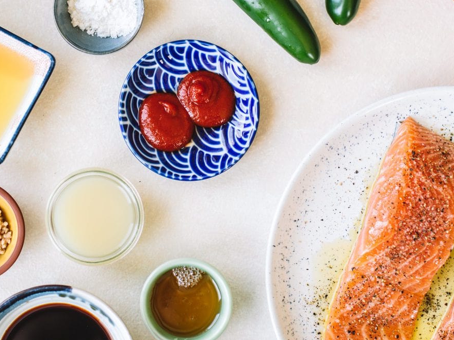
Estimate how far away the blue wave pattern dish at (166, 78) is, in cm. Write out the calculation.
Edges: (117, 110), (259, 110)
Physical size ≈ 10.1 cm
Apparent size = 259 - 117 = 142 px
Focal length ≈ 1100 px
Distance = focal length · physical size / apparent size = 1100 · 10.1 / 142 = 78.2 cm
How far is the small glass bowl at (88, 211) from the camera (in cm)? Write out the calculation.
Edges: (45, 216), (143, 216)
Physical size ≈ 6.9 cm
Apparent size = 143 - 45 = 98 px
Distance = focal length · physical size / apparent size = 1100 · 6.9 / 98 = 77.4 cm
